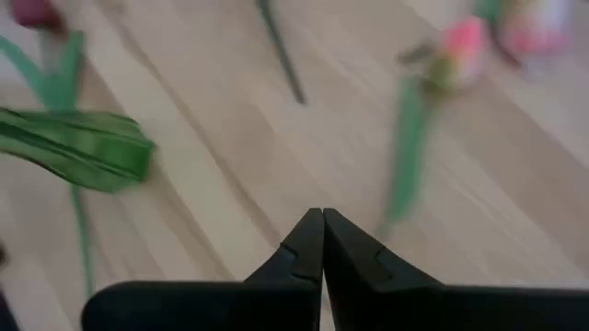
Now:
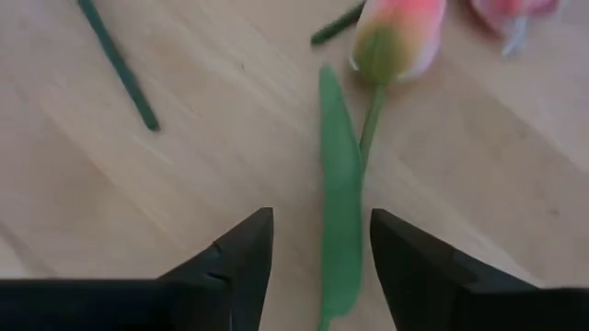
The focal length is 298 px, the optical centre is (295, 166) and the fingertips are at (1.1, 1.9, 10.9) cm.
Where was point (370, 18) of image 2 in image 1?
[440, 54]
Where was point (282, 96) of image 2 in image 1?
[378, 90]
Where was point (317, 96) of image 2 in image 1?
[399, 94]
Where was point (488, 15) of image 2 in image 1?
[515, 51]
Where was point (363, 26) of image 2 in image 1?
[435, 58]
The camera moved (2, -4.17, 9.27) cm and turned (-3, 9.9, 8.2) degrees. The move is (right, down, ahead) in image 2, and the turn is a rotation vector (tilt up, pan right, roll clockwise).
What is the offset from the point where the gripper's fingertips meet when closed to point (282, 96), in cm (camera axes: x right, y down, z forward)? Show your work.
Same point in image 1: (378, 90)
Lens distortion: small
Without the rotation = (378, 90) rotated by (3, -9.9, -8.2) degrees = (313, 68)
Disparity in x = 313 - 282 = 31 px
Pixels from centre = 313 - 295 = 18 px
Depth = (focal length * move right - pixels from centre * move ahead) / disparity = (298 * 2 - 18 * 9.27) / 31 = (596 - 166.86) / 31 = 429.14 / 31 = 13.8 cm
Right of the camera = (x - centre x) * depth / focal length = (282 - 295) * 13.8 / 298 = -0.6 cm
Down from the camera = (y - centre y) * depth / focal length = (96 - 166) * 13.8 / 298 = -3.2 cm
From the fingertips = (right, down, depth) - fingertips = (-0.6, -3.2, 13.8) - (1.1, 1.9, 10.9) = (-1.7, -5.1, 2.9) cm
Between the fingers? no
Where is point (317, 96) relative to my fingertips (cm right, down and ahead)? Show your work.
Same point in image 1: (399, 94)
Lens distortion: small
Without the rotation = (399, 94) rotated by (3, -9.9, -8.2) degrees = (333, 70)
Disparity in y = 70 - 96 = -26 px
Pixels from centre = 70 - 166 = -96 px
Depth = (focal length * move down - pixels from centre * move ahead) / disparity = (298 * (-4.17) - (-96) * 9.27) / (-26) = (-1242.66 - (-889.92)) / (-26) = -352.74 / (-26) = 13.6 cm
Right of the camera = (x - centre x) * depth / focal length = (317 - 295) * 13.6 / 298 = 1.0 cm
Down from the camera = (y - centre y) * depth / focal length = (96 - 166) * 13.6 / 298 = -3.2 cm
From the fingertips = (right, down, depth) - fingertips = (1.0, -3.2, 13.6) - (1.1, 1.9, 10.9) = (-0.1, -5.1, 2.7) cm
Between the fingers? no
